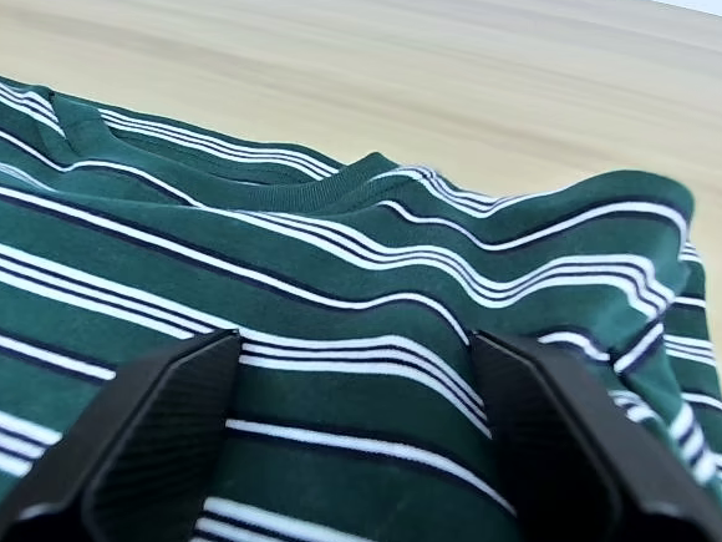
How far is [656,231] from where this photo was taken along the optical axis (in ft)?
0.348

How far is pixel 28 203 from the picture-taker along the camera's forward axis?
0.124 m

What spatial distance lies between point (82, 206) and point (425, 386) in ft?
0.394

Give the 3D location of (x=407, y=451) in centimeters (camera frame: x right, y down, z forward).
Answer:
(1.0, 3.9, 7.9)

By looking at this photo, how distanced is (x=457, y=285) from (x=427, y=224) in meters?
0.029

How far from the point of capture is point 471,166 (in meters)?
0.178

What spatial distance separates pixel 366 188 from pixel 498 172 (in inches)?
2.63

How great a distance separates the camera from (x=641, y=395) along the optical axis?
9.6 centimetres

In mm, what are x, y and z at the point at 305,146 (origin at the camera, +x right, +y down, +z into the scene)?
(-26, -57, 181)

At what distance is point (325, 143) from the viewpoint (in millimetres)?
184

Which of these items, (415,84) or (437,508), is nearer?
(437,508)

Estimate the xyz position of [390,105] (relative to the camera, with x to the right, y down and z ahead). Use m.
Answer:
(0.016, -0.089, 0.213)

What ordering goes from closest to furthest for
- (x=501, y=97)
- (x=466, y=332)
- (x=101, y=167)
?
1. (x=466, y=332)
2. (x=101, y=167)
3. (x=501, y=97)

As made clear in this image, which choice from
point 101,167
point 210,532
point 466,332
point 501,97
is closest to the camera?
point 210,532

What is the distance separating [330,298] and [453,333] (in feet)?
0.119

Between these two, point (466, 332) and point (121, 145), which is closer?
point (466, 332)

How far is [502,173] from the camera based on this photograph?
176 millimetres

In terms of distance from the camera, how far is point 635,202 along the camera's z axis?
110 mm

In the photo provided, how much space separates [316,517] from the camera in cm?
7.5

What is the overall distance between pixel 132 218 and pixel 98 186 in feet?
0.145

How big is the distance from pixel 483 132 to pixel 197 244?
0.152 metres

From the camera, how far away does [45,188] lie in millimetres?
134

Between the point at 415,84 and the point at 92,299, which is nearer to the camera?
the point at 92,299
